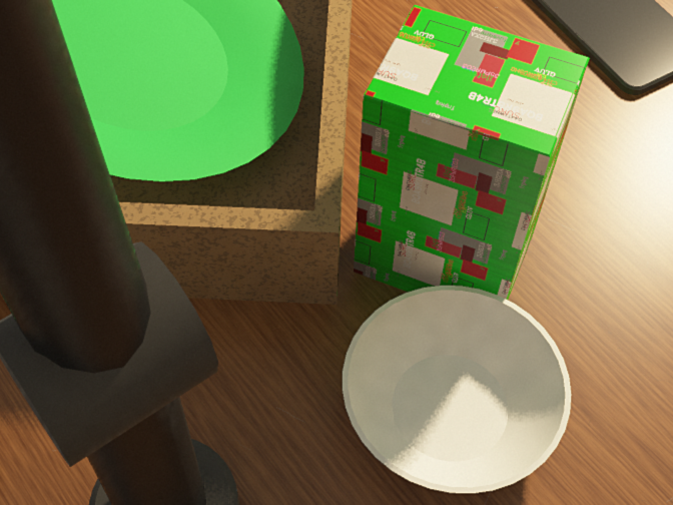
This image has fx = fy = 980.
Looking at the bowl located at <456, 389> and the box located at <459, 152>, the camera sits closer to the box.
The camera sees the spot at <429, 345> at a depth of 562 millimeters.
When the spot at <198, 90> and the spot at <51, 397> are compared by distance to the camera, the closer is the spot at <51, 397>.
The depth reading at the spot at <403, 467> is 505 millimeters.
